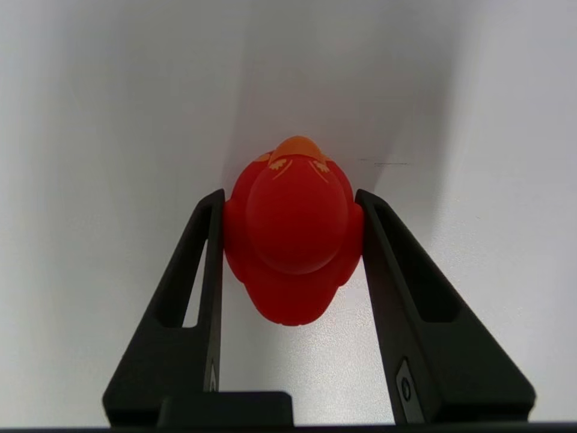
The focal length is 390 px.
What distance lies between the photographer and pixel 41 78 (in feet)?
0.386

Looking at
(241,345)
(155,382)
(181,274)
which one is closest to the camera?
(155,382)

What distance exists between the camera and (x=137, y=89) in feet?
0.395

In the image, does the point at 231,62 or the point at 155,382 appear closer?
the point at 155,382

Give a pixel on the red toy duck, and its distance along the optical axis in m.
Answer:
(295, 240), 0.109 m

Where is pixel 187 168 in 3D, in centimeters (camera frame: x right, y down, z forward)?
(-3.4, -1.6, 12.7)

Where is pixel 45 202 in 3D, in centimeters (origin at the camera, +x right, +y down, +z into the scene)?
(-8.3, -0.5, 12.7)

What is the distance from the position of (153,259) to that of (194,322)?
2.7cm

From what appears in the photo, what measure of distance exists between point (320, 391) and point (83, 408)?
0.095m

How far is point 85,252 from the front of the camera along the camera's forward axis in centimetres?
13.2

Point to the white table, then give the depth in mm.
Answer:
(25, 181), 125 mm

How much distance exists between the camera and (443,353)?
7.8 centimetres

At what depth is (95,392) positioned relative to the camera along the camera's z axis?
14.6 cm

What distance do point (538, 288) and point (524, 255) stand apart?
1.5cm

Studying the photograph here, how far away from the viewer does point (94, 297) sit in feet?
0.448

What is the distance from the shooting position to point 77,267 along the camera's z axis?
13.3cm

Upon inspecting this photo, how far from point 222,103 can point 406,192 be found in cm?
6.8

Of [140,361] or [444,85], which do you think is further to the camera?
[444,85]

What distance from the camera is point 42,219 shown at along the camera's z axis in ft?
0.422
